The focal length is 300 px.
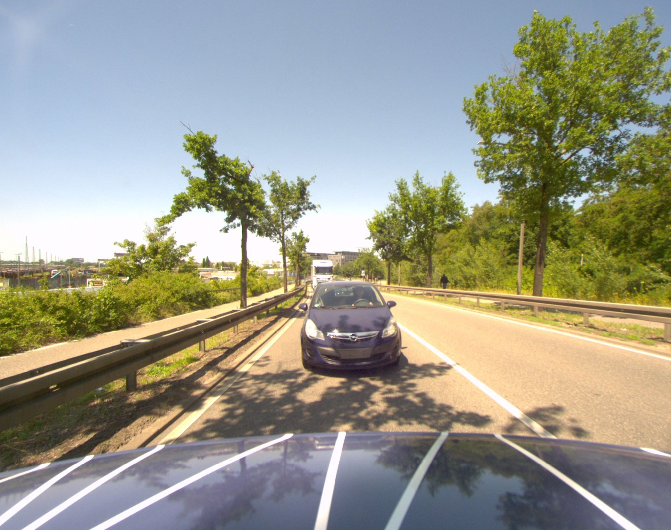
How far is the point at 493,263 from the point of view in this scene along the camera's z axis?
26759 millimetres

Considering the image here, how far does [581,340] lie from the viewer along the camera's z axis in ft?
22.7

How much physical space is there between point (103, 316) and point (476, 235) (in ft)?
121

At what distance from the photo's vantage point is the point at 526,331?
27.4 ft

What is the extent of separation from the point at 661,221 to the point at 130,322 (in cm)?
2909

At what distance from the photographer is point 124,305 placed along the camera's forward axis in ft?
30.9

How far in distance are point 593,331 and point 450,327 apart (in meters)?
3.54

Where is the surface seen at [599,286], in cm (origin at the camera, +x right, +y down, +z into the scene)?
(1395, 113, 1557)

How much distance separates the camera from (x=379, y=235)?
1365 inches

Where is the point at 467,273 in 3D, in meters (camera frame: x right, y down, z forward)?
(13.86, 0.93, 31.34)

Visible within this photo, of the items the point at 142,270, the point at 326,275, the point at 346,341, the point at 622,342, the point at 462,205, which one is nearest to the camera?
the point at 346,341

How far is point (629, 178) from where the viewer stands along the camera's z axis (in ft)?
28.6

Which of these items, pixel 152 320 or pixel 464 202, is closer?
pixel 152 320

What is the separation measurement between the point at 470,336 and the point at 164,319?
10.3m

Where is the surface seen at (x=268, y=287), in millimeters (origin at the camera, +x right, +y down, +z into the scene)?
(-7526, 2605, 34360)

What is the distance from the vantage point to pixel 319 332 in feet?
15.5

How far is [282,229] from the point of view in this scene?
2258 cm

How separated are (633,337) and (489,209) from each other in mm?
32377

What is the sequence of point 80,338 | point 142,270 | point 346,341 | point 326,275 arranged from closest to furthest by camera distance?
1. point 346,341
2. point 80,338
3. point 142,270
4. point 326,275

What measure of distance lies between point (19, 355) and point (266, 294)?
22.8 m

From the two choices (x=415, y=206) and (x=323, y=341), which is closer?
(x=323, y=341)

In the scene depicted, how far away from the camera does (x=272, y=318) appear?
1158 centimetres

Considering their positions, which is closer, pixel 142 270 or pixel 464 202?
pixel 142 270
